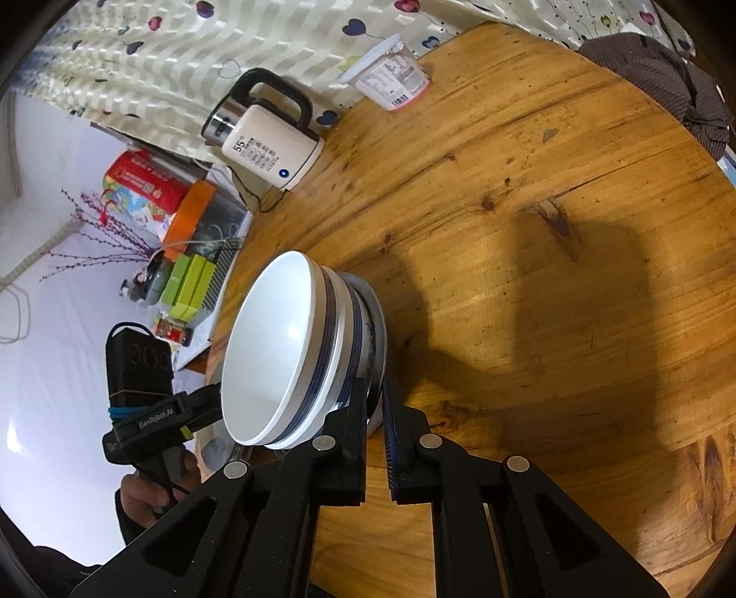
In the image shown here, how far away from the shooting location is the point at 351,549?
0.449 feet

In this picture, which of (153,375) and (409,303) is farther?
(153,375)

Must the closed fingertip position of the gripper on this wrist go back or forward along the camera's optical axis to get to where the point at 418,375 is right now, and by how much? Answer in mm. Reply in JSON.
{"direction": "forward", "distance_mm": 31}

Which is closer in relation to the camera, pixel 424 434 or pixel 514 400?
pixel 424 434

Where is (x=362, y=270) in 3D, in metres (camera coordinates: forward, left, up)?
(0.239, 0.004, 0.035)

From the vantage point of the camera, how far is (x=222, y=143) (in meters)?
0.43

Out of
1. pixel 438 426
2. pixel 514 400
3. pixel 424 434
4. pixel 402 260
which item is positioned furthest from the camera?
pixel 402 260

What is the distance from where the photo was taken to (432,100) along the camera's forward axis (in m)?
0.27

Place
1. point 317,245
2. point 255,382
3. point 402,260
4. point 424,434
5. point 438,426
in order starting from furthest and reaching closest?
point 317,245 → point 402,260 → point 255,382 → point 438,426 → point 424,434

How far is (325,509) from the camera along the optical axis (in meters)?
0.17

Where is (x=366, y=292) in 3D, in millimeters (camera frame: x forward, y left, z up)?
(152, 0, 11)

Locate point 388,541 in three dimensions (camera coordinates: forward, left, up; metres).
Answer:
(0.124, -0.012, -0.133)

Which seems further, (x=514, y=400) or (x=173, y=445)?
(x=173, y=445)

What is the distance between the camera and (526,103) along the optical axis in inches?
6.39

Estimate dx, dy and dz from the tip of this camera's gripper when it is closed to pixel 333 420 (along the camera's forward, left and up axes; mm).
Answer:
(-38, 13, 0)

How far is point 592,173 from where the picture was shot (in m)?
0.11

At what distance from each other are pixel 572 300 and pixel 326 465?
0.12m

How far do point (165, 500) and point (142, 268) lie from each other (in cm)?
114.6

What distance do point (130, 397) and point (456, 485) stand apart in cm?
24.5

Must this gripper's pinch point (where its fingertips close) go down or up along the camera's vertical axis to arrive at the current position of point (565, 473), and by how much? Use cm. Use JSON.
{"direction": "down", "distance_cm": 3.1}

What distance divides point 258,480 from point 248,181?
0.77 meters

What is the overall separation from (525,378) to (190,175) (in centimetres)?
103.5

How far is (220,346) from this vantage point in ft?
1.63

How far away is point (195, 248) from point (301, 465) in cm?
86.2

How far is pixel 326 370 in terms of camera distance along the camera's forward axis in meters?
0.12

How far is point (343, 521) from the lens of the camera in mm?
151

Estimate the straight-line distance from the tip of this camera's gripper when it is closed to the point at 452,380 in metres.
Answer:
0.05
